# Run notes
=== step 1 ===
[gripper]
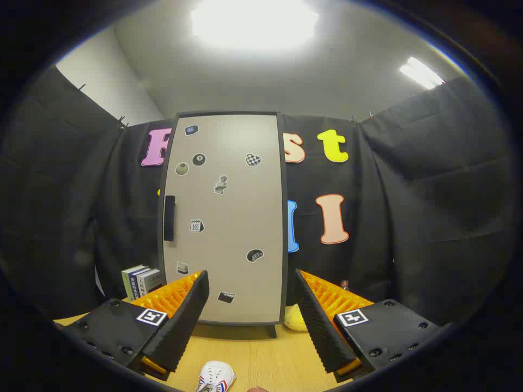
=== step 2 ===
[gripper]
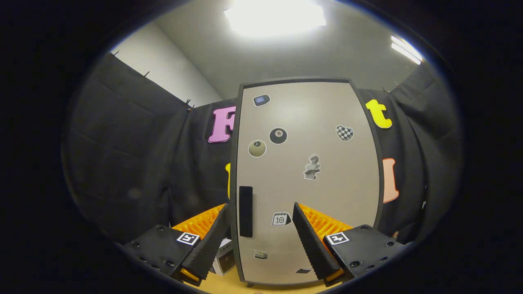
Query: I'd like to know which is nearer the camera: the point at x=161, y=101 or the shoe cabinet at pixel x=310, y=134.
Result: the shoe cabinet at pixel x=310, y=134
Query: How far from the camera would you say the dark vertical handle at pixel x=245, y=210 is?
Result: 262 mm
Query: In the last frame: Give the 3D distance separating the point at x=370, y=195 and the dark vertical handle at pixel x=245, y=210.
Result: 285 mm
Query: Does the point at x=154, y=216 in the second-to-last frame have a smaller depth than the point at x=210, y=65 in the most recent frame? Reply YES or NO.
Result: YES
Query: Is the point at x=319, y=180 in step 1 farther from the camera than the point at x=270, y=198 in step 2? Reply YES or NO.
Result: YES
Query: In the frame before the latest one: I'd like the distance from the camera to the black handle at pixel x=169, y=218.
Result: 451 mm
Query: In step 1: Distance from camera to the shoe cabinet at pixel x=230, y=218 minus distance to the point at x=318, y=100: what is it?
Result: -741 mm
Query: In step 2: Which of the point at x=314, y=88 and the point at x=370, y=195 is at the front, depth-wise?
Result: the point at x=370, y=195
